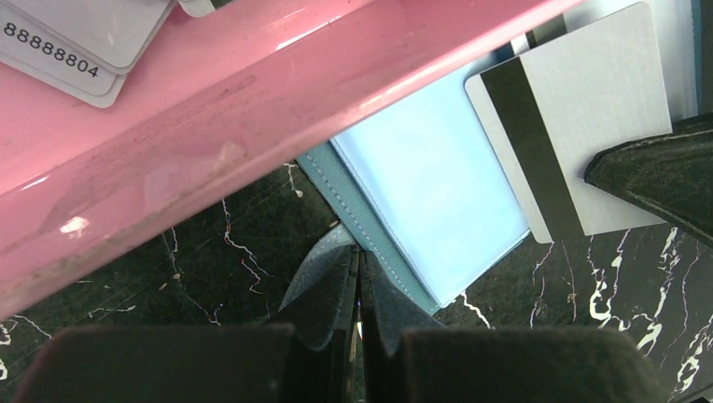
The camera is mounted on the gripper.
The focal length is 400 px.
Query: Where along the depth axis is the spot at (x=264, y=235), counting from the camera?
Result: 13.7 cm
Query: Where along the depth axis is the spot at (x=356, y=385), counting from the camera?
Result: 17.9 cm
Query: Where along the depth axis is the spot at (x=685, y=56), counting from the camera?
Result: 15.5 cm
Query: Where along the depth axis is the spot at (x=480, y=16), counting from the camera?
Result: 6.1 cm
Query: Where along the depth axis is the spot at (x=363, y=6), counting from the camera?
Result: 11.4 cm
